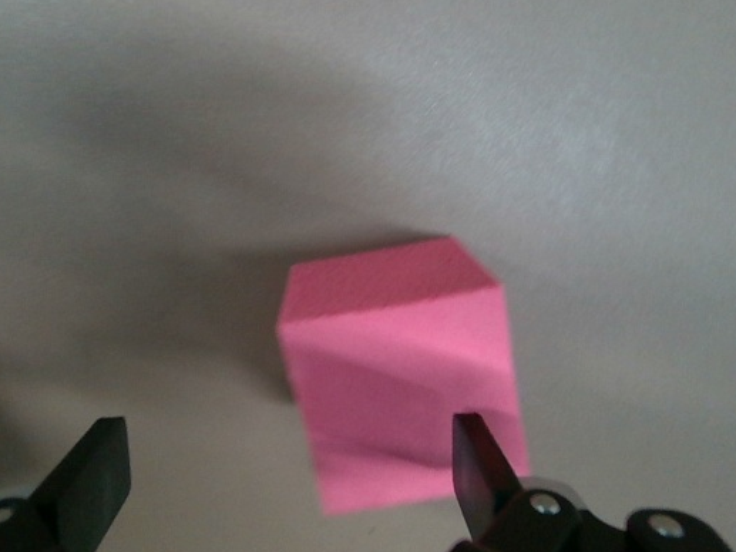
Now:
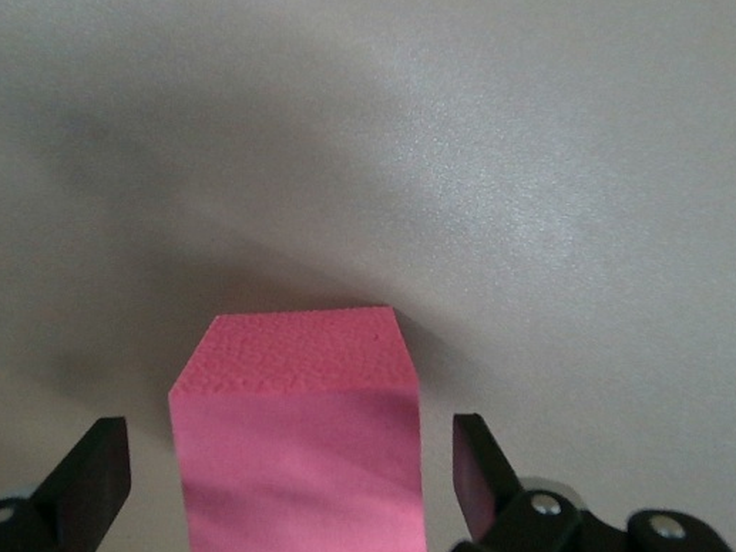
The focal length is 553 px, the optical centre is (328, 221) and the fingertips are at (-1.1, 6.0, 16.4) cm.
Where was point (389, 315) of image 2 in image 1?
[454, 241]
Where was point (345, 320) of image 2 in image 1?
[415, 251]
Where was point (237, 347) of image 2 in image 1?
[323, 284]
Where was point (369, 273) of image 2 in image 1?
[428, 210]
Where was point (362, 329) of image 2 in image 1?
[433, 256]
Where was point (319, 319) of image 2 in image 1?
[391, 254]
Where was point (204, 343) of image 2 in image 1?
[291, 286]
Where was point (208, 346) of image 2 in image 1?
[296, 287]
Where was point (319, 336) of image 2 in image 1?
[396, 266]
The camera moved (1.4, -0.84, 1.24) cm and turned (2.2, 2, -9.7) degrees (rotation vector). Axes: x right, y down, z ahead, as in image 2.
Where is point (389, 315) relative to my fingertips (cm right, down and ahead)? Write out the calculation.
Match in image 1: (454, 241)
Lens distortion: small
With the camera's turn undone = (454, 241) rotated by (-2.2, -2, 9.7) degrees = (427, 281)
Disparity in x = 427 - 389 = 38 px
Pixels from centre = 427 - 328 = 99 px
Depth = (focal length * move right - pixels from centre * move ahead) / disparity = (553 * 1.4 - 99 * 1.24) / 38 = (774.2 - 122.76) / 38 = 651.44 / 38 = 17.1 cm
Right of the camera = (x - centre x) * depth / focal length = (389 - 328) * 17.1 / 553 = 1.9 cm
Down from the camera = (y - centre y) * depth / focal length = (315 - 221) * 17.1 / 553 = 2.9 cm
Offset = (right, down, depth) - fingertips = (1.9, 2.9, 17.1) - (-1.1, 6.0, 16.4) = (3.0, -3.1, 0.7) cm
If I closed now, would that point be between the fingertips? no
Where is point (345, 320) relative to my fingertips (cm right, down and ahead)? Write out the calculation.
Match in image 1: (415, 251)
Lens distortion: small
With the camera's turn undone = (415, 251) rotated by (-2.2, -2, 9.7) degrees = (388, 285)
Disparity in x = 388 - 345 = 43 px
Pixels from centre = 388 - 328 = 60 px
Depth = (focal length * move right - pixels from centre * move ahead) / disparity = (553 * 1.4 - 60 * 1.24) / 43 = (774.2 - 74.4) / 43 = 699.8 / 43 = 16.3 cm
Right of the camera = (x - centre x) * depth / focal length = (345 - 328) * 16.3 / 553 = 0.5 cm
Down from the camera = (y - centre y) * depth / focal length = (320 - 221) * 16.3 / 553 = 2.9 cm
Offset = (right, down, depth) - fingertips = (0.5, 2.9, 16.3) - (-1.1, 6.0, 16.4) = (1.6, -3.1, -0.1) cm
If I closed now, would that point be between the fingertips? no
